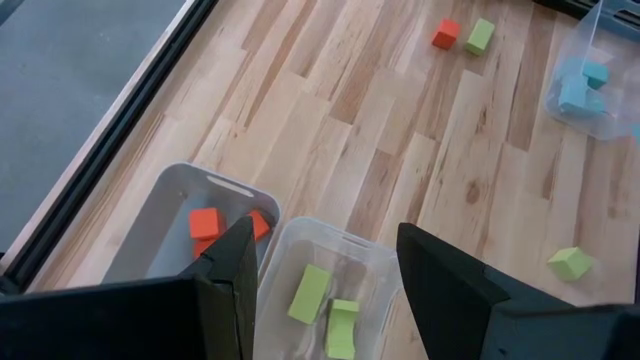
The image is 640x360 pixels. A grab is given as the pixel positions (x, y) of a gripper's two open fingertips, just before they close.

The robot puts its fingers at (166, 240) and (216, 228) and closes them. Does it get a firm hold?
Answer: No

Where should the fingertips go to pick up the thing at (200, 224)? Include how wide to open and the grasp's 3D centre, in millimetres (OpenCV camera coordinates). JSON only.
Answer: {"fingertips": [[187, 225], [232, 220]], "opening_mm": 53, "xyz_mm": [-134, 48, 387]}

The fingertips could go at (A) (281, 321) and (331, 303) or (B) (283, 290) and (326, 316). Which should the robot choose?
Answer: B

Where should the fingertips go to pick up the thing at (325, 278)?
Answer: [[290, 325], [324, 263]]

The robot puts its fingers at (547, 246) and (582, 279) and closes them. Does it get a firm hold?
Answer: Yes

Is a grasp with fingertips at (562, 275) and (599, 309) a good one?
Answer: No

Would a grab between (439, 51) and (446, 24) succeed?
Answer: Yes

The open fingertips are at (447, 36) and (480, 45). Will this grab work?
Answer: No

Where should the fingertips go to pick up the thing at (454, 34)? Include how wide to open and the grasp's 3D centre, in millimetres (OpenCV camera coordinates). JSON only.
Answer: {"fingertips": [[429, 31], [458, 43]], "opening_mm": 51, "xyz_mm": [203, -242, 536]}

